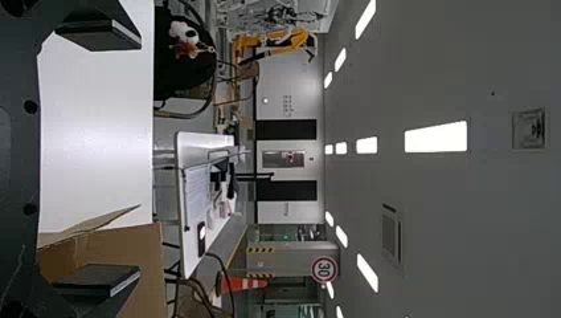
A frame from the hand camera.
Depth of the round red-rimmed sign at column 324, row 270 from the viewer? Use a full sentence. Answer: From the viewpoint of this photo, the round red-rimmed sign at column 324, row 270 is 4.851 m away.
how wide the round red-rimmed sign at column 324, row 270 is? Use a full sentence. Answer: Side to side, the width of the round red-rimmed sign at column 324, row 270 is about 0.429 m.
